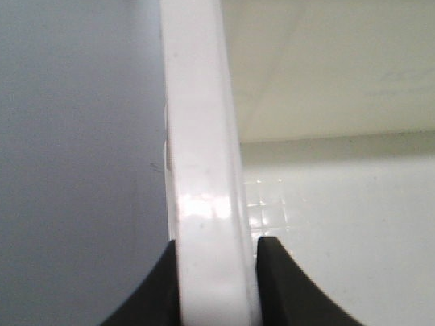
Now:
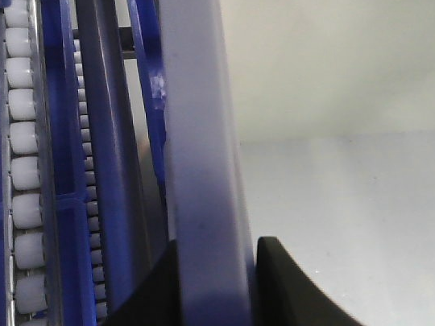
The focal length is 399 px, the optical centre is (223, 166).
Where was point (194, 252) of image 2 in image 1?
moved
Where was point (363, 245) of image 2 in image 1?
[365, 248]
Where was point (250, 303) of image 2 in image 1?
moved
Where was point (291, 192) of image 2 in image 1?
[293, 194]
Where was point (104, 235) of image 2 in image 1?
moved
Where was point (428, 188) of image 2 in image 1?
[430, 191]
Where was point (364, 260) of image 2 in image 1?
[366, 262]
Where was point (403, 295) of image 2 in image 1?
[405, 297]
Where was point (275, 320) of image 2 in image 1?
on the gripper
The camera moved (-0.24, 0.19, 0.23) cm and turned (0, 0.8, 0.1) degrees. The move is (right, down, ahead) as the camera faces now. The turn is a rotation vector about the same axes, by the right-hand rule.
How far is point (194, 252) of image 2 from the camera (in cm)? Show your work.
Same point in image 1: it moved, so can't triangulate
Depth by eye ~ 9.2 cm
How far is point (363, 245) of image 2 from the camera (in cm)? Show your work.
Same point in image 1: (365, 248)
Lens distortion: small
Without the rotation = (365, 248) rotated by (0, -0.8, -0.1) degrees = (359, 247)
Parallax in x = 359 - 363 = -4 px, too small to triangulate
Depth by eye ~ 32.0 cm
